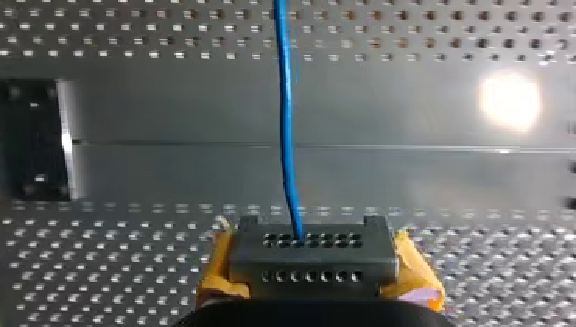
How far away from the viewer does point (30,67) sit?
382 millimetres
How far away from the viewer does point (425,234) sit?
388 millimetres
How far away from the viewer does point (312,61) sit?
367 millimetres
How far away from the viewer does point (35,309) sit?
426 millimetres
How far away from the viewer does point (402,67) sit?
363 millimetres
